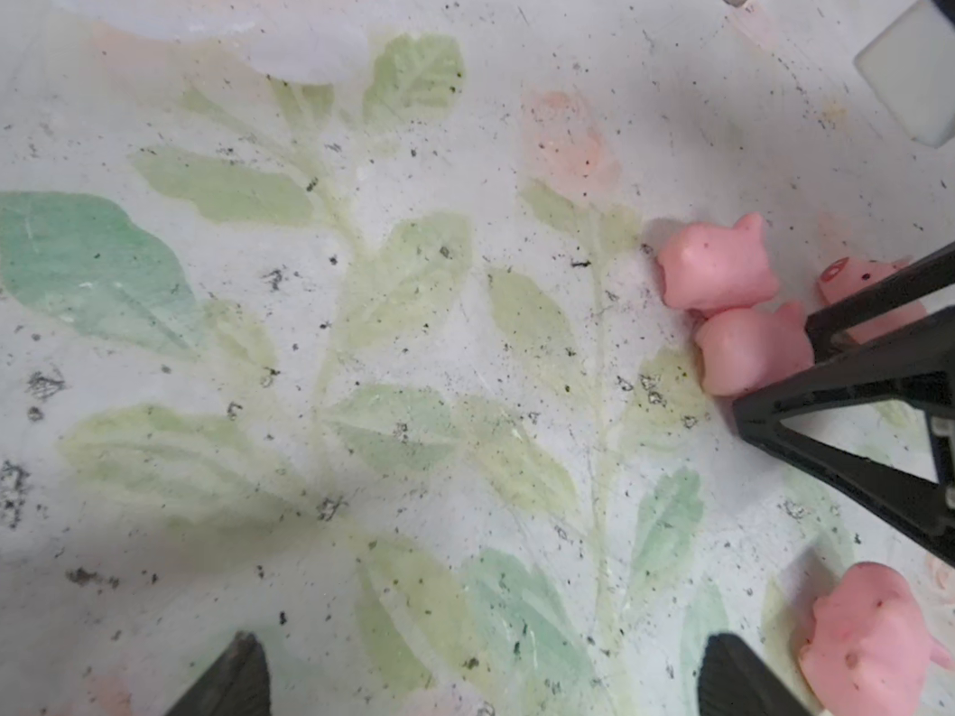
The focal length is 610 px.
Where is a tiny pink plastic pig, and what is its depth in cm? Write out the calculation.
Pixel: (869, 651)
Endpoints: (814, 691), (922, 614)
Span in pixels = √((922 - 814)² + (691 - 614)²) = 133 px
True span ≈ 4.0 cm
Depth = focal length × true span / span in pixels = 610 × 4.0 / 133 = 18.3 cm
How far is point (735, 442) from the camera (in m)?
0.219
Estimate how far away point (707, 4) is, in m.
0.316
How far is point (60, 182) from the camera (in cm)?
14.7
